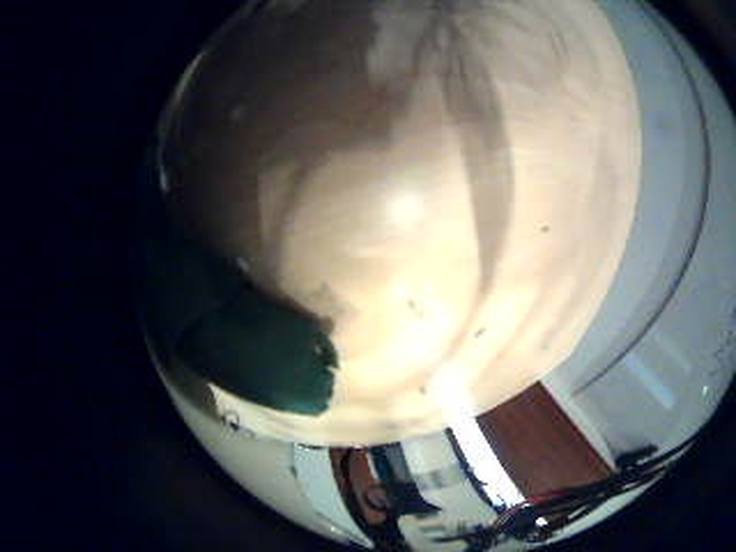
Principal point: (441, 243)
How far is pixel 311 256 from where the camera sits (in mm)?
37

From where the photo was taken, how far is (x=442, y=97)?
0.03 meters

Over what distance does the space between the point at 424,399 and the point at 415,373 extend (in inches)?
1.89

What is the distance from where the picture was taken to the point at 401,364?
6.8 cm

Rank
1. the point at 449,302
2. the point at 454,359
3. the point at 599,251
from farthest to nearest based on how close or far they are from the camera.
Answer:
the point at 599,251 > the point at 454,359 > the point at 449,302

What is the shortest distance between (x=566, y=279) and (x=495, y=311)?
0.06 m

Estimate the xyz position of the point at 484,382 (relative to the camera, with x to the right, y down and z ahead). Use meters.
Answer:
(0.036, 0.118, 0.118)

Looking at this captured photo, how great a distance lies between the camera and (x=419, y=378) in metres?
0.08

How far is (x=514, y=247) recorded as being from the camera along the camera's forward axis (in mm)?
61

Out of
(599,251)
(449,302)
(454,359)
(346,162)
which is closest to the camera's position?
(346,162)

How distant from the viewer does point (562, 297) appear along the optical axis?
0.10 metres

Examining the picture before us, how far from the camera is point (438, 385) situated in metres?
0.09

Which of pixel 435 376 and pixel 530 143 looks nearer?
pixel 530 143

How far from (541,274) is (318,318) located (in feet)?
0.31

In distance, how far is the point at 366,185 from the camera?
0.04m

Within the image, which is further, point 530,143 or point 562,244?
point 562,244

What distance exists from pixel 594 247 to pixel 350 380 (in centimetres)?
16.5

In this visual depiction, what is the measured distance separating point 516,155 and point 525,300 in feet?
0.23

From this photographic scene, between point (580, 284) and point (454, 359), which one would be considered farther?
point (580, 284)

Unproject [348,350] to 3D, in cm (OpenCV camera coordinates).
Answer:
(-3.5, 4.1, 5.4)

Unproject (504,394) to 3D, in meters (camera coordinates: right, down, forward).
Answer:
(0.087, 0.208, 0.179)

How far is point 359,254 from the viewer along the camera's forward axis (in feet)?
0.14
